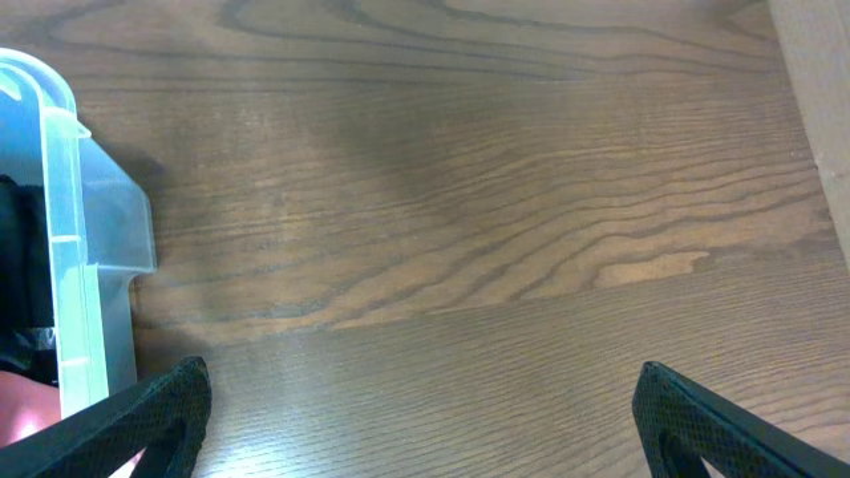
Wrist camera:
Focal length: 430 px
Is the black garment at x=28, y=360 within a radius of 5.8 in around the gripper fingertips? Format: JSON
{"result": false}
